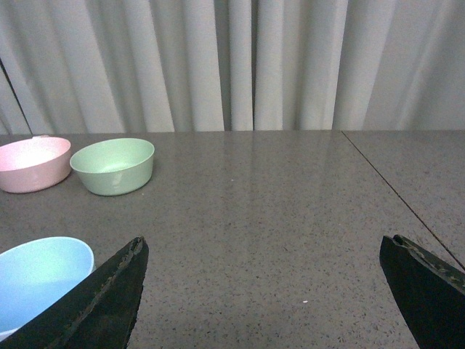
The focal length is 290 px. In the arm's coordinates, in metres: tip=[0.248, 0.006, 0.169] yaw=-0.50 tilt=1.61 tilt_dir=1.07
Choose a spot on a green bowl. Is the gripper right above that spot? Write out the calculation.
Green bowl: pixel (126, 172)
Spot straight below the gripper: below the image
Offset right in the image ≈ -0.153 m
Offset up in the image ≈ 0.263 m
Image right, in the arm's axes = (cos(yaw), sin(yaw)) = (cos(-0.50), sin(-0.50)) = (0.878, -0.479)
Image up, in the arm's axes = (-sin(yaw), cos(yaw)) = (0.479, 0.878)
Move = offset right * image right + offset up * image up = -0.153 * (0.878, -0.479) + 0.263 * (0.479, 0.878) = (-0.008, 0.304) m
New position = tip + move = (0.248, 0.006) + (-0.008, 0.304) = (0.240, 0.310) m
Distance to move = sqrt((-0.008)^2 + 0.304^2) = 0.304 m
Lined up (within 0.02 m)? 0.304 >= 0.02, so no
